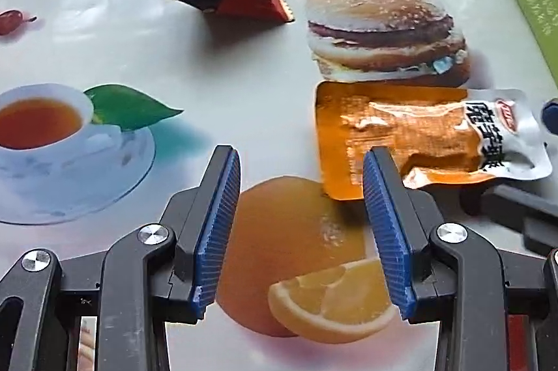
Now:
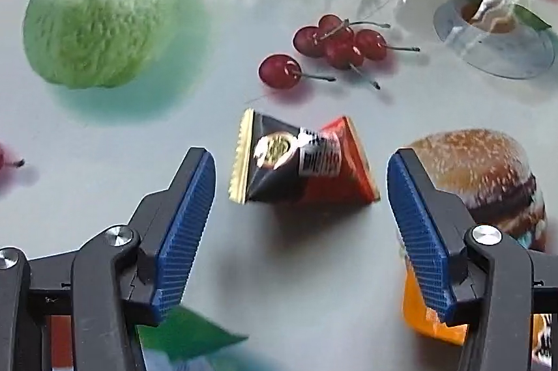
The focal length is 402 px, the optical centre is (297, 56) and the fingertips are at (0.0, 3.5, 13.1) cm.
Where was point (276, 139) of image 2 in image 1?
out of view
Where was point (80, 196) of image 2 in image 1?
[73, 30]
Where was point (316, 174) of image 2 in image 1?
out of view
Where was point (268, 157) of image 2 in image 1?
out of view
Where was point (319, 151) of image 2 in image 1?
out of view
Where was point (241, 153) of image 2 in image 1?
out of view
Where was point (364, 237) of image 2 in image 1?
[279, 45]
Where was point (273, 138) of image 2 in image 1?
out of view
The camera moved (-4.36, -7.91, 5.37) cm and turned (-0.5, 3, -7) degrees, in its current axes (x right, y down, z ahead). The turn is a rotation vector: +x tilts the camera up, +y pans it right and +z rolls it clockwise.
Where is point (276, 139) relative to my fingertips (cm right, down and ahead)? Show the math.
In image 1: out of view, so can't triangulate
Depth by eye ≈ 13.3 cm
Right of the camera = (x - centre x) × depth / focal length = (276 - 297) × 13.3 / 402 = -0.7 cm
Down from the camera = (y - centre y) × depth / focal length = (139 - 56) × 13.3 / 402 = 2.7 cm
Offset = (right, down, depth) - fingertips = (-0.7, 2.7, 13.3) - (0.0, 3.5, 13.1) = (-0.7, -0.8, 0.2) cm
If I closed now, would that point be between the fingertips? yes
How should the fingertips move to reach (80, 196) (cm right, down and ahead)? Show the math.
In image 1: (73, 30)
Lens distortion: too large to triangulate
Depth by eye ≈ 12.2 cm
Right of the camera ≈ -7.7 cm
Down from the camera ≈ 5.0 cm
Offset = (right, down, depth) - fingertips = (-7.7, 5.0, 12.2) - (0.0, 3.5, 13.1) = (-7.7, 1.5, -0.9) cm
If I closed now, would that point be between the fingertips? no
